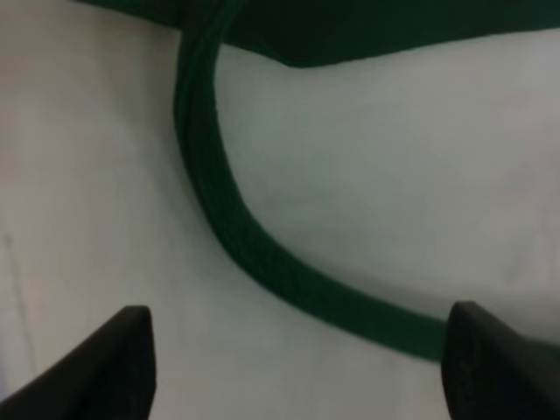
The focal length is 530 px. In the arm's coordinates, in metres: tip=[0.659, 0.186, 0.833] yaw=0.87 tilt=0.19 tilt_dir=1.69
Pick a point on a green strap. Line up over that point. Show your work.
Green strap: pixel (298, 32)
Spot straight below the gripper: (263, 232)
Offset right in the picture ≈ 0.014 m
Offset up in the picture ≈ 0.073 m
Picture right, in the arm's axes = (cos(yaw), sin(yaw)) = (cos(0.87), sin(0.87)) = (0.645, 0.764)
Picture up, in the arm's axes = (-sin(yaw), cos(yaw)) = (-0.764, 0.645)
Move = offset right × picture right + offset up × picture up = 0.014 × (0.645, 0.764) + 0.073 × (-0.764, 0.645) = (-0.047, 0.058) m
New position = tip + move = (0.659, 0.186) + (-0.047, 0.058) = (0.612, 0.244) m
Distance to move = √((-0.047)² + 0.058²) = 0.075 m
Lined up before moving (within 0.02 m)? 0.075 ≥ 0.02, so no
